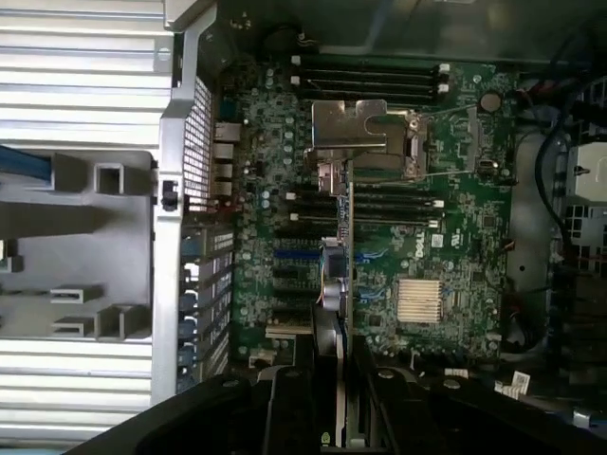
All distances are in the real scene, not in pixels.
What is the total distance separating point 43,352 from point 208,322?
251 mm

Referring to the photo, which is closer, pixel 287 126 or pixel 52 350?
pixel 287 126

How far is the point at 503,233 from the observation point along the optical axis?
1.257ft

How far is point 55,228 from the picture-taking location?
34.3cm

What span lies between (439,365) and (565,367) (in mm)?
106

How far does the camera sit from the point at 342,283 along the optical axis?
144 mm

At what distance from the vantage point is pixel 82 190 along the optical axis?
40.5 centimetres

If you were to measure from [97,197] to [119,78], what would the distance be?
134 millimetres

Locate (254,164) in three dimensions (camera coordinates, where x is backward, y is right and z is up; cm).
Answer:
(-38.4, -4.9, 6.9)

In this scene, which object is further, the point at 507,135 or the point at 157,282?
the point at 507,135

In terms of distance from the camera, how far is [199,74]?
0.301 m

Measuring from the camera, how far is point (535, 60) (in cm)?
36.6

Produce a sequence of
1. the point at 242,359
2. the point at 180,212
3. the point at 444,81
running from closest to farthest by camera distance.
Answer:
1. the point at 180,212
2. the point at 444,81
3. the point at 242,359

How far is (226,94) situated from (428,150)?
0.213 metres

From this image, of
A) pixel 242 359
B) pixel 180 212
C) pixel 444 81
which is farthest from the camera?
pixel 242 359

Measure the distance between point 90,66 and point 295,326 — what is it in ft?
1.184

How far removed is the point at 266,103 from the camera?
15.07 inches

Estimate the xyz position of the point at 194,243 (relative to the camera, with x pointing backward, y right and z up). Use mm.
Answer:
(-272, -79, -8)

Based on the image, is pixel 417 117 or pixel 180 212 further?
pixel 417 117

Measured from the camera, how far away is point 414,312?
383 mm

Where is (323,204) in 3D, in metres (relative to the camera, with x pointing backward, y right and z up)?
(-0.382, 0.022, 0.028)

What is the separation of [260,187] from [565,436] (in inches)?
13.24

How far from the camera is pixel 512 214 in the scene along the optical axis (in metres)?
0.391
